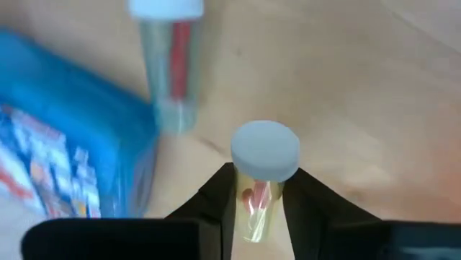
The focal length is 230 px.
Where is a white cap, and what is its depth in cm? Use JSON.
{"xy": [264, 145], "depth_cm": 8.8}
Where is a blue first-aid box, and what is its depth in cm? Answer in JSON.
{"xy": [66, 115], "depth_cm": 13.2}
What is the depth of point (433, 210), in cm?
14.9
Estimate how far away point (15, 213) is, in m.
0.279
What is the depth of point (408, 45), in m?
0.111
